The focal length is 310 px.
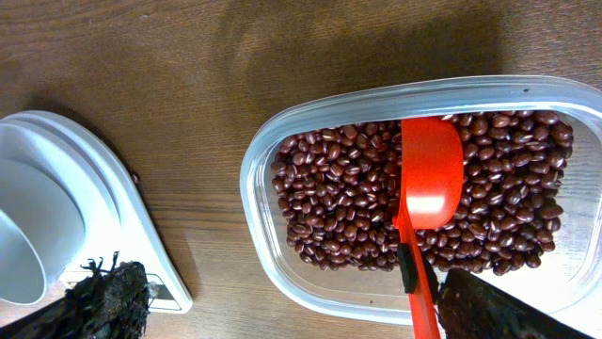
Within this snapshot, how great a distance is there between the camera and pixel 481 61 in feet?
0.541

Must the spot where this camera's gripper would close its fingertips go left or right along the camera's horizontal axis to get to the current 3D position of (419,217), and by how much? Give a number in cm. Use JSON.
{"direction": "right", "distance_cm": 5.5}

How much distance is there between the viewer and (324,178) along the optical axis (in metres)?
0.163

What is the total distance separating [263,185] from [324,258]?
6.2cm

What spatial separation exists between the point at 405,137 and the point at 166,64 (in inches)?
6.86

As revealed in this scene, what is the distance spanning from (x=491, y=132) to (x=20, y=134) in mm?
312

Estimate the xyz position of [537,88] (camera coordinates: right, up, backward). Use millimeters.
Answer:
(80, 27, -101)

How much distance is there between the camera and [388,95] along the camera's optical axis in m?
0.119

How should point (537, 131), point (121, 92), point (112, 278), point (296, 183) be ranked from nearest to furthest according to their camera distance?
point (112, 278) → point (537, 131) → point (296, 183) → point (121, 92)

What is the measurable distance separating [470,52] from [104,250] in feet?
1.038

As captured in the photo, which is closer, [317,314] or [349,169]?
[349,169]

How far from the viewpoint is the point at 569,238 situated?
192mm

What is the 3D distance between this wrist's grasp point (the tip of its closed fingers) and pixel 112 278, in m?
0.051

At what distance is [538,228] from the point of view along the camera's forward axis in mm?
146

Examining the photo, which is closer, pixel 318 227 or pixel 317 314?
pixel 318 227

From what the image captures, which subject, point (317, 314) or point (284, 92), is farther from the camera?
point (317, 314)

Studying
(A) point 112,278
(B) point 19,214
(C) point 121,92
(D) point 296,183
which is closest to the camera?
(A) point 112,278

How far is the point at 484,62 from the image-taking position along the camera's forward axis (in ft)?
0.540

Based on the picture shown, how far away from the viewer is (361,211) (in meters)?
0.170

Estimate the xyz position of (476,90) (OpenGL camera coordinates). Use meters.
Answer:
(0.063, 0.028, -0.107)

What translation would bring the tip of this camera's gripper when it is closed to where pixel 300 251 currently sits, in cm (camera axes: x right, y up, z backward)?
(0.1, -1.4, -8.5)

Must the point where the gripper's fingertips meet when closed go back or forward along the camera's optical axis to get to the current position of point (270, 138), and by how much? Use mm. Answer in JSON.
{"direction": "forward", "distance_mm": 40}

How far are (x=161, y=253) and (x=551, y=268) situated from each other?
30.7 cm

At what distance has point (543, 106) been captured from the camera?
0.105 m

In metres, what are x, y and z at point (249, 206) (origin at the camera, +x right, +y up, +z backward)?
(-0.024, -0.019, -0.151)

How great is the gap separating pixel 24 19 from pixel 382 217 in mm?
299

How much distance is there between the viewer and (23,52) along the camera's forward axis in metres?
0.245
